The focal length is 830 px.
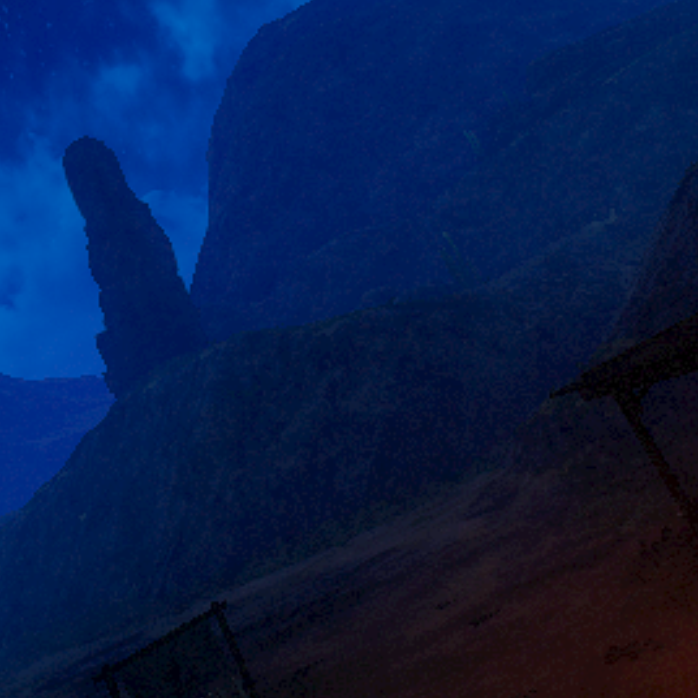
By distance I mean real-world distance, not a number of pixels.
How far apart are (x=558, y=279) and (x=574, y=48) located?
33202mm

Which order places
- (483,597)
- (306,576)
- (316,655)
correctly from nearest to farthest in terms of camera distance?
(483,597) → (316,655) → (306,576)

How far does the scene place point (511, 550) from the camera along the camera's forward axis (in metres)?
23.3

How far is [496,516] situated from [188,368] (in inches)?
1568

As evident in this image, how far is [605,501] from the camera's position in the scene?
77.5 feet

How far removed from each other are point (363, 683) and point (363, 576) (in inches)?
426

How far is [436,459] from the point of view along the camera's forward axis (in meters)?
43.1

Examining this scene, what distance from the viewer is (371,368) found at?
47684 millimetres

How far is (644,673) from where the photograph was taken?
1313cm

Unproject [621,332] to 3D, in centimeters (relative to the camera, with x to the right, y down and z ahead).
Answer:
(1016, -90, 3563)

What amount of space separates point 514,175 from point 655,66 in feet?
44.5

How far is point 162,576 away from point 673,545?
117 ft

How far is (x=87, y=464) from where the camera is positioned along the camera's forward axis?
67418 mm

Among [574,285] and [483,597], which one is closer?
[483,597]

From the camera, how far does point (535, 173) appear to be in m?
74.7

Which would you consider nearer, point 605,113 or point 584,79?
point 605,113

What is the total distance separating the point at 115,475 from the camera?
2489 inches

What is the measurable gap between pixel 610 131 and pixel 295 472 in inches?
1611

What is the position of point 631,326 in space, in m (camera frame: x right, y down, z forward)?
(10.33, -1.08, 34.90)

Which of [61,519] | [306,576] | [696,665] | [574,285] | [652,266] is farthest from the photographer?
[61,519]

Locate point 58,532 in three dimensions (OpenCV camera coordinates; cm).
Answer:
(-2280, 1422, 6334)

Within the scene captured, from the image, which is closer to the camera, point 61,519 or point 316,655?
point 316,655

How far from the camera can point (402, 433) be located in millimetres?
44671
